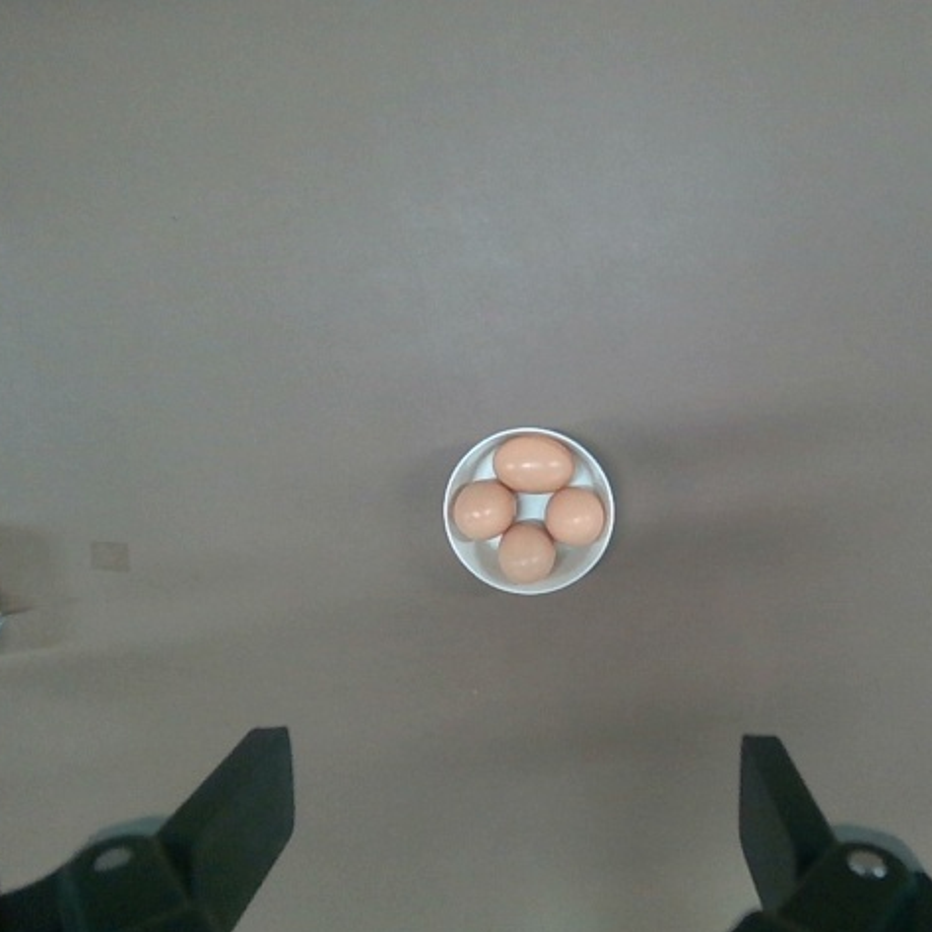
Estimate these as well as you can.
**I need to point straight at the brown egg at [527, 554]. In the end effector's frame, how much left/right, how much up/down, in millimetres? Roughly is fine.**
left: 18 mm; down: 38 mm

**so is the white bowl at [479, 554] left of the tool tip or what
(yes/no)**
yes

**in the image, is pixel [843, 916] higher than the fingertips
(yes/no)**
no

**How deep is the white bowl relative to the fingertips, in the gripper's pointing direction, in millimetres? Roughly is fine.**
382 mm

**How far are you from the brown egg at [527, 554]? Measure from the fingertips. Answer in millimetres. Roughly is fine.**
365 mm

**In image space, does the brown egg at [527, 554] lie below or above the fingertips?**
above

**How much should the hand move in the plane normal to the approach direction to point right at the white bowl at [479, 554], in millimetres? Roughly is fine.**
left: 53 mm; down: 42 mm

